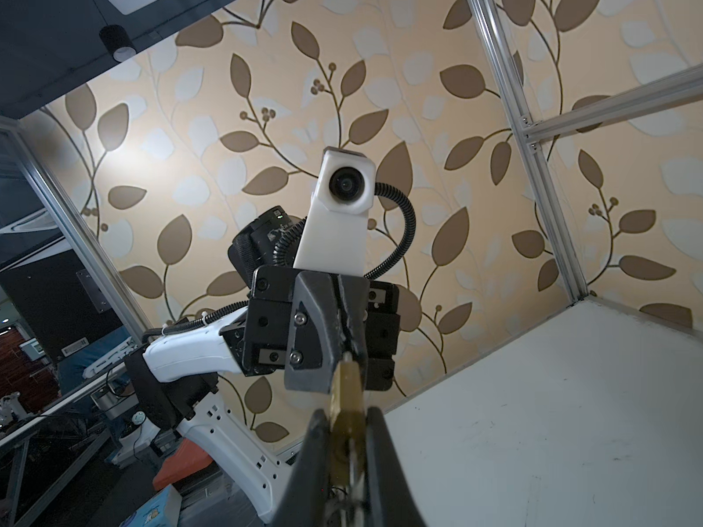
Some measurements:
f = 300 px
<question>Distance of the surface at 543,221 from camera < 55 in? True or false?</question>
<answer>True.</answer>
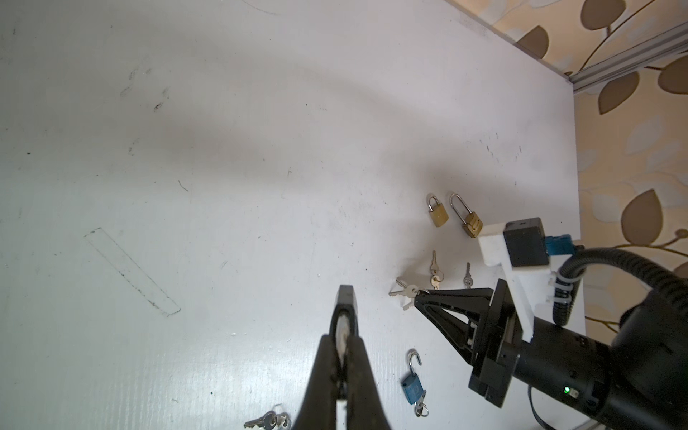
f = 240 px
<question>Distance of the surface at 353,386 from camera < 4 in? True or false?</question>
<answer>True.</answer>
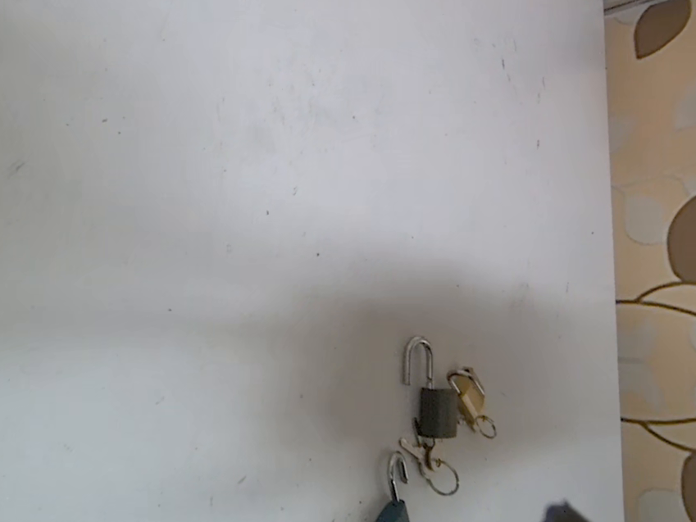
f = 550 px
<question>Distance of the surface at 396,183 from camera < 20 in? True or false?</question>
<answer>True.</answer>
